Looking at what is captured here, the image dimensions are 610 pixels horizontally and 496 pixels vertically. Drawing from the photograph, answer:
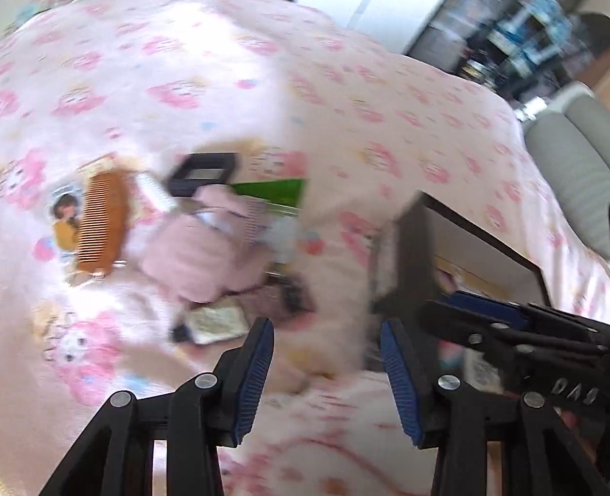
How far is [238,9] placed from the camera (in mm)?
618

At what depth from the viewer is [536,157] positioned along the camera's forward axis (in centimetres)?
100.2

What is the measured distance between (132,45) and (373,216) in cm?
56.9

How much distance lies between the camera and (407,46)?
1489mm

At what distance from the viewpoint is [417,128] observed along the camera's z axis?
668 mm

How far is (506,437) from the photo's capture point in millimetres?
57

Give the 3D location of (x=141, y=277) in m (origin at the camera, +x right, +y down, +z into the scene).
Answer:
(-0.155, 0.027, 0.251)

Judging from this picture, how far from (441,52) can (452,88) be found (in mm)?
891

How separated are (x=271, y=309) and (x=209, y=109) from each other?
308 mm

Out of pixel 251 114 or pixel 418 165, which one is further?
pixel 418 165

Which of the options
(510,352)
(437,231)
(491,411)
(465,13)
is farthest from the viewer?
(465,13)

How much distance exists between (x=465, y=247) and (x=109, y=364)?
1.467ft

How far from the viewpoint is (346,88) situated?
24.33 inches

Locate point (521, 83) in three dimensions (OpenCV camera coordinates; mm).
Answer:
(1492, -1170, 1445)

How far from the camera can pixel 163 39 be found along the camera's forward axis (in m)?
0.448

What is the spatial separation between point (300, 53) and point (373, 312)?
62.3 centimetres

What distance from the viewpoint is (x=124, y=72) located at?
369 mm

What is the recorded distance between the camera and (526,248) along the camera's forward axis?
0.553m

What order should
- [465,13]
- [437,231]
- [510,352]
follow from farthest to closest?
[465,13] → [437,231] → [510,352]

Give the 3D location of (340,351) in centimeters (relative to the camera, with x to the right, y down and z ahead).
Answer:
(3.5, 10.5, 28.9)

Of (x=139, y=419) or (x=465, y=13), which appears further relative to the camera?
(x=465, y=13)

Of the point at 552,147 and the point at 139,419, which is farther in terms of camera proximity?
the point at 552,147

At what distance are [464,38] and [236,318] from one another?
2069 mm
